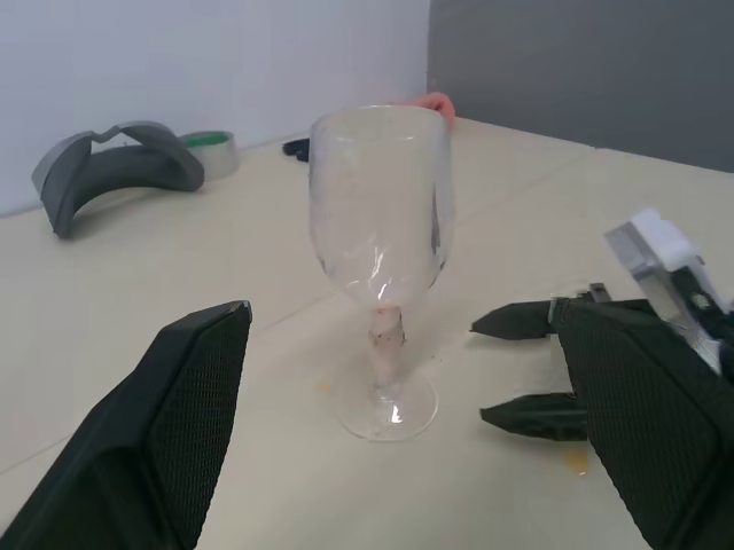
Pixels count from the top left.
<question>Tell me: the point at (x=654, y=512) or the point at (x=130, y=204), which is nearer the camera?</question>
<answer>the point at (x=654, y=512)</answer>
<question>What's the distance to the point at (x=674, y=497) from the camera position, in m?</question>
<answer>0.065m</answer>
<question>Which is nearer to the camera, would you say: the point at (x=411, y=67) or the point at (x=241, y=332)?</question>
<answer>the point at (x=241, y=332)</answer>
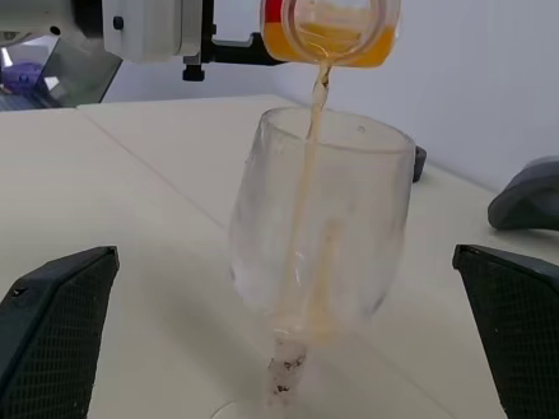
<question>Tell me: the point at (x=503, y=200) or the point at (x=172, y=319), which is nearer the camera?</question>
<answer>the point at (x=172, y=319)</answer>
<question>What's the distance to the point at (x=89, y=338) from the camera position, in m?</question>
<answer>0.083m</answer>
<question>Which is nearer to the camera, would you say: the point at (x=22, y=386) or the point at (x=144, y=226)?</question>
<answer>the point at (x=22, y=386)</answer>
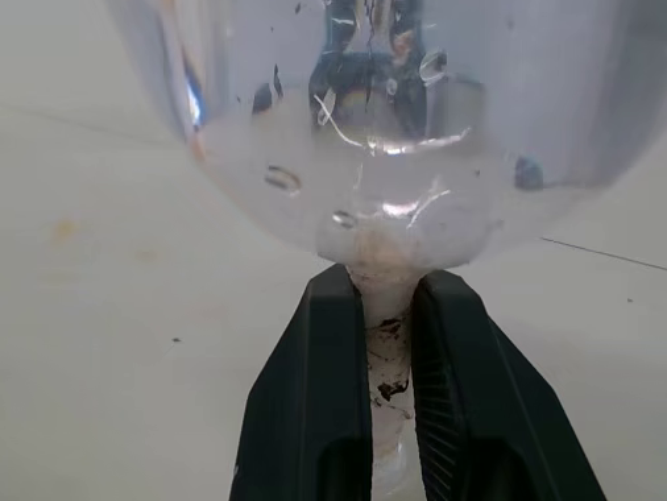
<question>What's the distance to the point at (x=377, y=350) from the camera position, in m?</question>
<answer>0.087m</answer>
